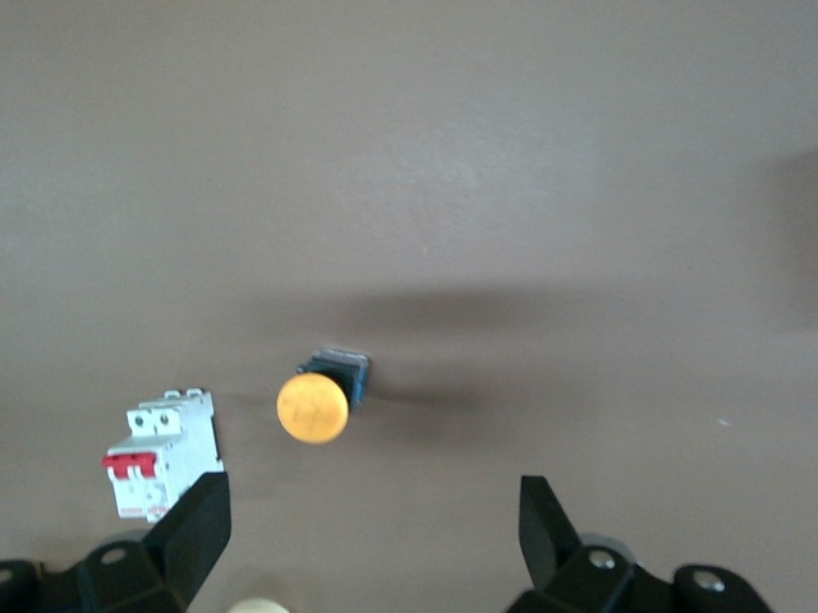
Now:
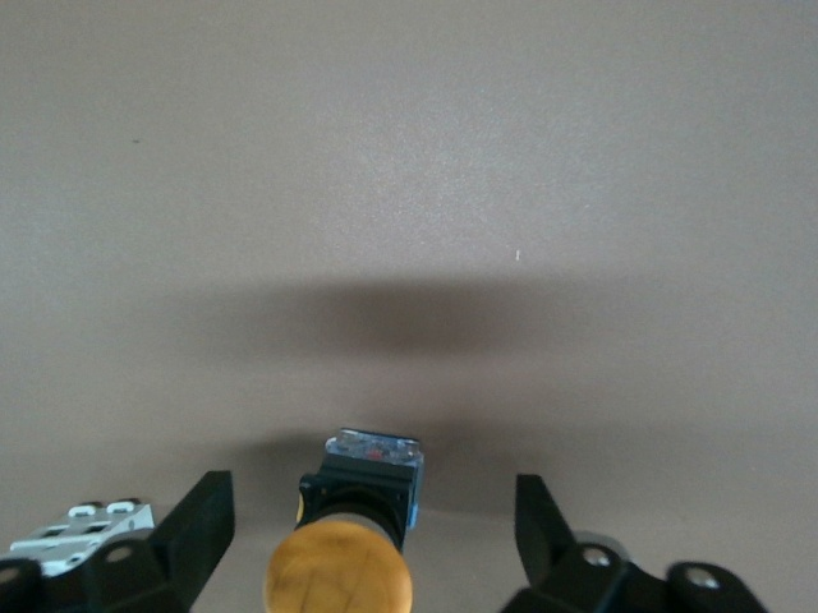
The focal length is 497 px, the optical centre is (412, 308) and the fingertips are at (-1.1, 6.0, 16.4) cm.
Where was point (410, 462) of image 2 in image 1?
[359, 364]
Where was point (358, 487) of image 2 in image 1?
[328, 371]
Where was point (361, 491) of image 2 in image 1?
[329, 371]
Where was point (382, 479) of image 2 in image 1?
[340, 368]
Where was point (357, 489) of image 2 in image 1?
[327, 370]
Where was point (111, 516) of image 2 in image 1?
[189, 398]
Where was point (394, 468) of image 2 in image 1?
[349, 366]
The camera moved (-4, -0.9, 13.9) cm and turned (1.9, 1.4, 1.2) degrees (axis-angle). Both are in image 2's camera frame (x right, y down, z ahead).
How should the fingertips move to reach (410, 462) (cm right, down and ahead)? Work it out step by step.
In image 1: (359, 364)
Lens distortion: small
Corrected for the turn = (359, 364) rotated by (-1.9, -1.4, -1.2) degrees = (348, 382)
Parallax in y = 382 − 462 = -80 px
Pixels from centre = 382 − 308 = 74 px
Depth = (focal length × move down − pixels from centre × move ahead) / parallax = (497 × (-0.9) − 74 × 13.9) / (-80) = (-447.3 − 1028.6) / (-80) = -1475.9 / (-80) = 18.4 cm
Right of the camera = (x − centre x) × depth / focal length = (410 − 412) × 18.4 / 497 = -0.1 cm
Down from the camera = (y − centre y) × depth / focal length = (462 − 308) × 18.4 / 497 = 5.7 cm
From the fingertips = (right, down, depth) − fingertips = (-0.1, 5.7, 18.4) − (-1.1, 6.0, 16.4) = (1.0, -0.3, 2.0) cm
Between the fingers? no
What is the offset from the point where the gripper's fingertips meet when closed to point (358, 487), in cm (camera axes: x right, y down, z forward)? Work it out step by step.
In image 1: (328, 371)
Lens distortion: small
Corrected for the turn = (328, 371) rotated by (-1.9, -1.4, -1.2) degrees = (317, 390)
Parallax in y = 390 − 487 = -97 px
Pixels from centre = 390 − 308 = 82 px
Depth = (focal length × move down − pixels from centre × move ahead) / parallax = (497 × (-0.9) − 82 × 13.9) / (-97) = (-447.3 − 1139.8) / (-97) = -1587.1 / (-97) = 16.4 cm
Right of the camera = (x − centre x) × depth / focal length = (358 − 412) × 16.4 / 497 = -1.8 cm
Down from the camera = (y − centre y) × depth / focal length = (487 − 308) × 16.4 / 497 = 5.9 cm
From the fingertips = (right, down, depth) − fingertips = (-1.8, 5.9, 16.4) − (-1.1, 6.0, 16.4) = (-0.7, -0.1, 0.0) cm
Between the fingers? yes
